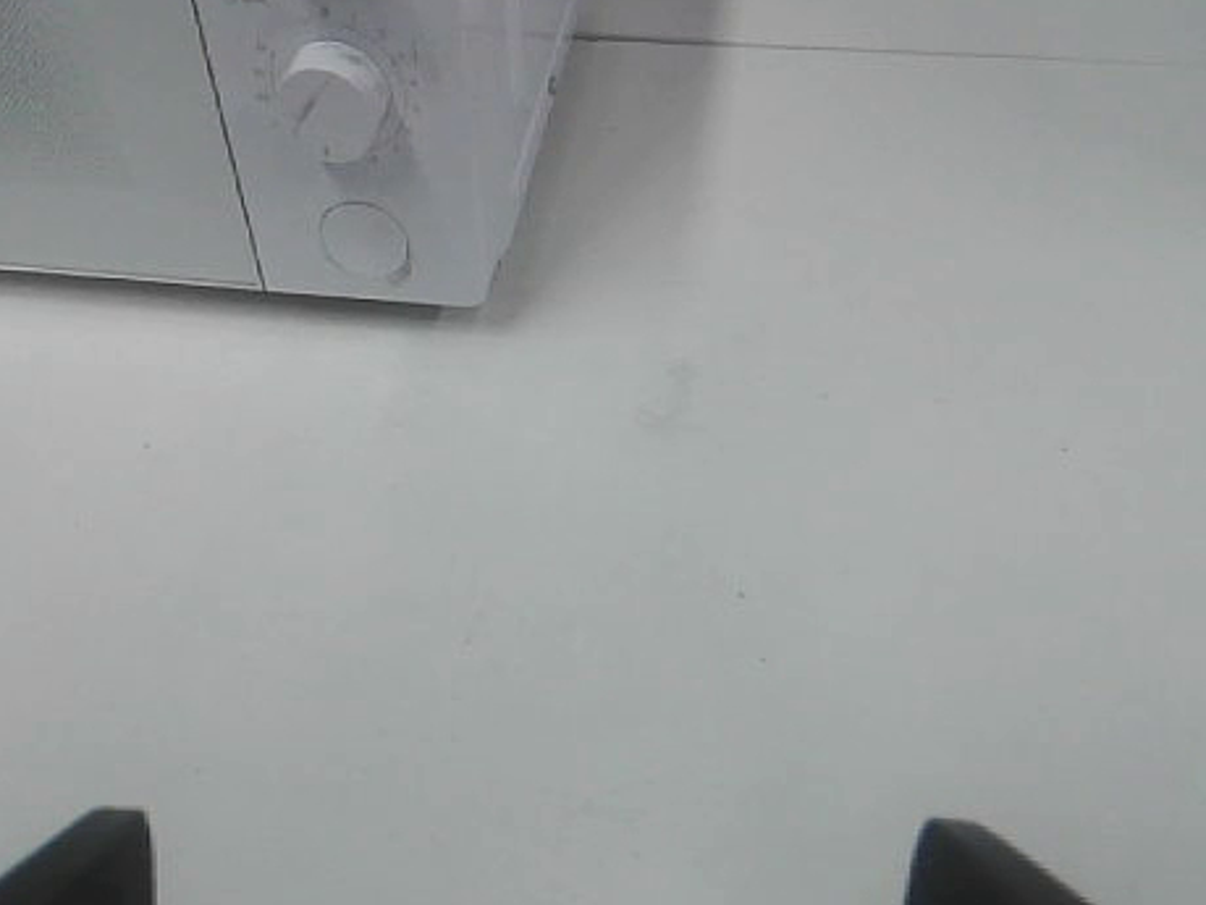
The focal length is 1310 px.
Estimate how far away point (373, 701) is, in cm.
42.2
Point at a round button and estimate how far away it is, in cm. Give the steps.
Location: (363, 237)
Edges: (323, 242), (407, 242)
Apparent size = 407 − 323 = 84 px
Physical size ≈ 3.3 cm
Distance from the camera = focal length × physical size / apparent size = 1310 × 3.3 / 84 = 51.5 cm
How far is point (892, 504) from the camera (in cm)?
46.6
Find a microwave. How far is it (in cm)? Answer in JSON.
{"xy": [329, 142], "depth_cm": 45.4}
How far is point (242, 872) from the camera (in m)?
0.387
